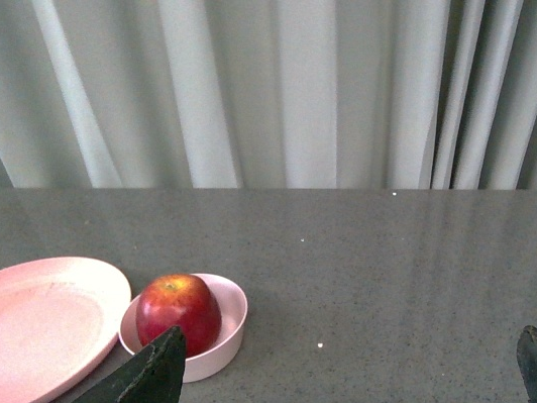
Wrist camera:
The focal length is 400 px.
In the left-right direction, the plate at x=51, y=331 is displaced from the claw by 287 mm left.
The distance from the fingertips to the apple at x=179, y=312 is 283 mm.
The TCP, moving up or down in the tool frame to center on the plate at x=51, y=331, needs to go 215 mm down.
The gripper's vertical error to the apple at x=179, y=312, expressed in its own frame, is 155 mm down.
